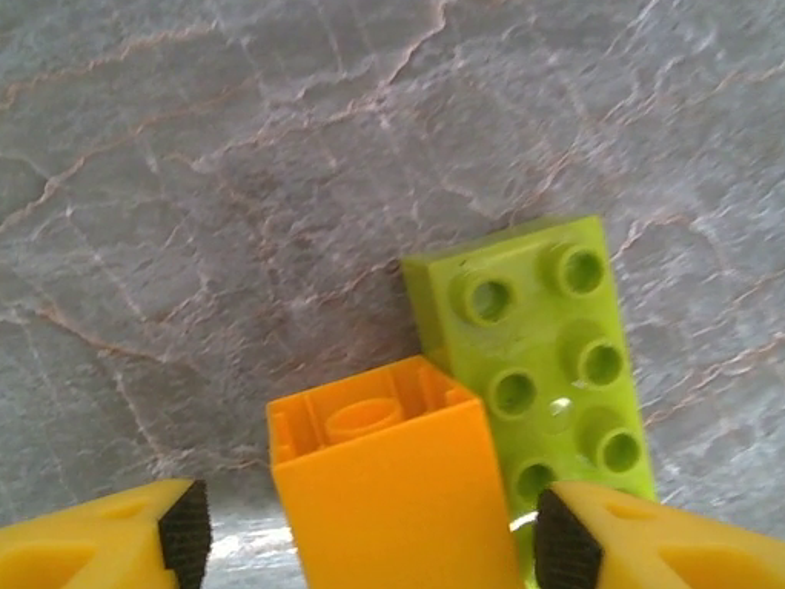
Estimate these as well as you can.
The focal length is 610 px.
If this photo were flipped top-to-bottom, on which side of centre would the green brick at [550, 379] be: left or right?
right
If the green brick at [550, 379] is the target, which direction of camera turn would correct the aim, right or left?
right
